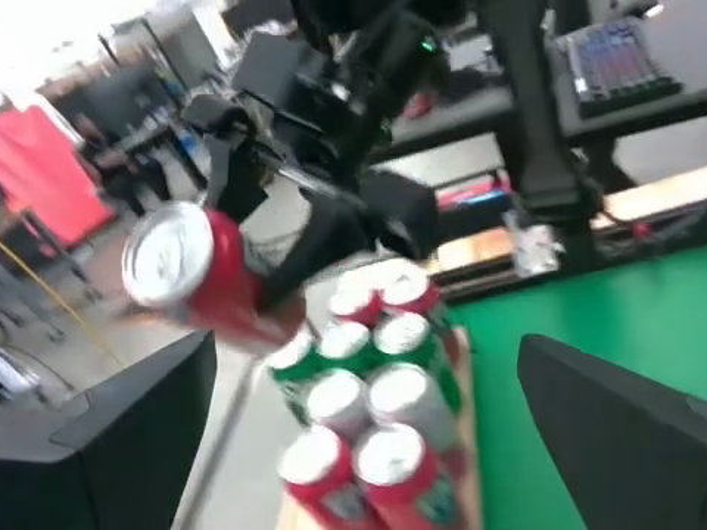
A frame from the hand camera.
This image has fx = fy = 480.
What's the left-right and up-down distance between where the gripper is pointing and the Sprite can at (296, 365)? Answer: 1.7 in to the left, 8.6 in down
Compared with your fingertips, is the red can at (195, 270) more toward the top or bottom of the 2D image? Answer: top
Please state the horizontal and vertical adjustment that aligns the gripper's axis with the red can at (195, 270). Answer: 2.9 in to the left, 0.9 in down
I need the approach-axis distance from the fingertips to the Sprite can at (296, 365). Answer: 13.9 in
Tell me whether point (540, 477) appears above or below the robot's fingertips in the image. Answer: below
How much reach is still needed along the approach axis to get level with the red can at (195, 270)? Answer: 4.7 in
